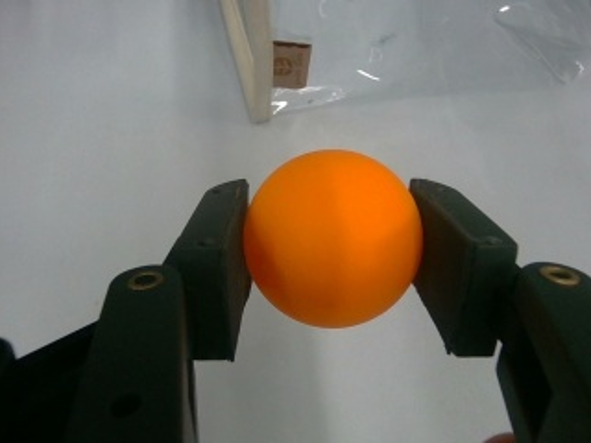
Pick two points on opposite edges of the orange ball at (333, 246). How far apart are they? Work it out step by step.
Actual size ≈ 4.2 cm
Endpoints: (333, 150), (333, 327)
Apparent size = 327 - 150 = 177 px
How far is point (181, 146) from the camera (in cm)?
22.9
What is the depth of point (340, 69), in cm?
24.1
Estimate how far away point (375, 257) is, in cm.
8.7
